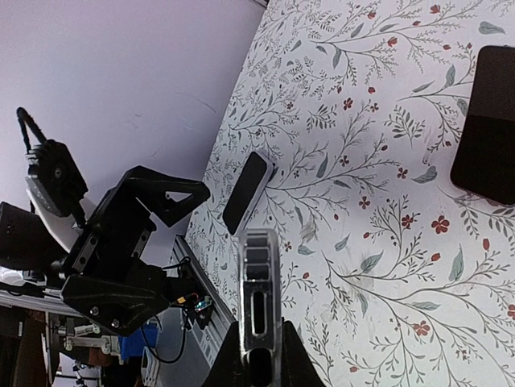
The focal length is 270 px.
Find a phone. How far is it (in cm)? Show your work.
Location: (258, 168)
Opposite edges: (227, 230), (264, 156)
Apparent span = √((264 - 227)² + (230 - 156)²) = 83 px
Actual span ≈ 15.1 cm
Distance from the camera = focal length × actual span / apparent span = 270 × 15.1 / 83 = 49.1 cm
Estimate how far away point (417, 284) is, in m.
0.214
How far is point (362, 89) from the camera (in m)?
0.316
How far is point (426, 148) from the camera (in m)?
0.235
